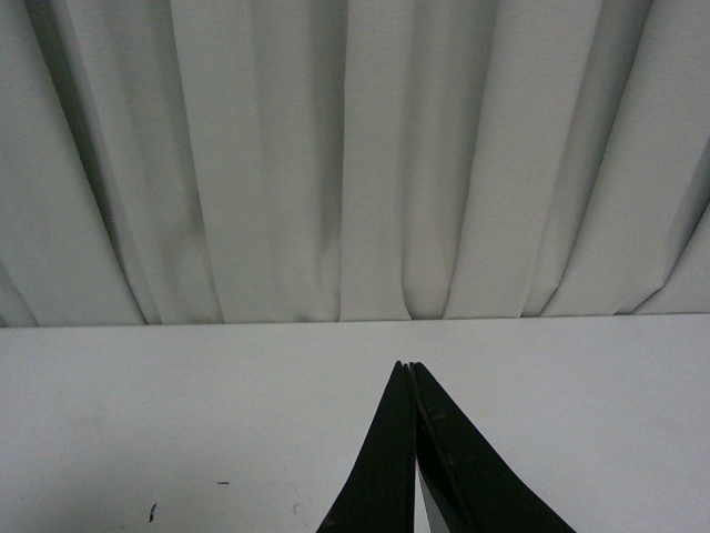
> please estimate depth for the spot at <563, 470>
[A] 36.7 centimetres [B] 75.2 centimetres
[A]
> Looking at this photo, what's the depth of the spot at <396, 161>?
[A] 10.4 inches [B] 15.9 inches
[B]
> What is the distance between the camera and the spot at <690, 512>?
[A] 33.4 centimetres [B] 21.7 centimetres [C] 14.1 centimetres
[A]
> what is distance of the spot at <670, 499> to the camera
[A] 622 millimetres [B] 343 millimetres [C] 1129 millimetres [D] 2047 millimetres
[B]
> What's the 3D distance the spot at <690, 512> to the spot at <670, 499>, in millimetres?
13 millimetres.
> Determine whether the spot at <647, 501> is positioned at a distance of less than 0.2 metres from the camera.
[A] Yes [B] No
[B]
